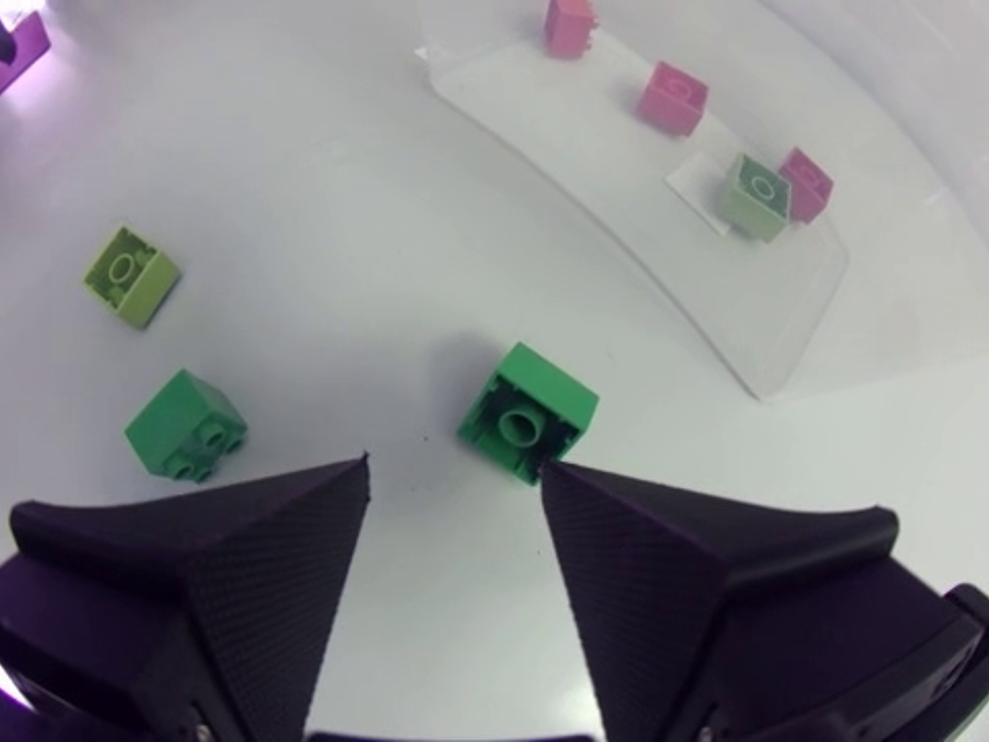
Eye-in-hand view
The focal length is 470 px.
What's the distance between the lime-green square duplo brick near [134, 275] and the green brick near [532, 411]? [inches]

6.4 inches

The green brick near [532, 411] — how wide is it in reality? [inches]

1.3 inches

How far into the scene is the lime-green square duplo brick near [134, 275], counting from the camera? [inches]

6.1 inches

